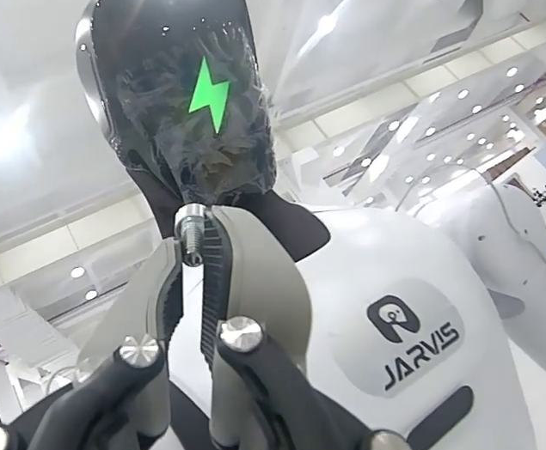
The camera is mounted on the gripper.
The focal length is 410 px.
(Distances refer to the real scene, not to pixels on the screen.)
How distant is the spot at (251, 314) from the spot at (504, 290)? around 47.9cm
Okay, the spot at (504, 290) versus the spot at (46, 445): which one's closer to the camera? the spot at (46, 445)
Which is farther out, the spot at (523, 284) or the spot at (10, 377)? the spot at (10, 377)
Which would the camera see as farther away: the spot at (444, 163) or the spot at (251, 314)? the spot at (444, 163)
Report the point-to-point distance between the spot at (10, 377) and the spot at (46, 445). around 741.7cm
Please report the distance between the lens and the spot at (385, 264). around 35.0cm
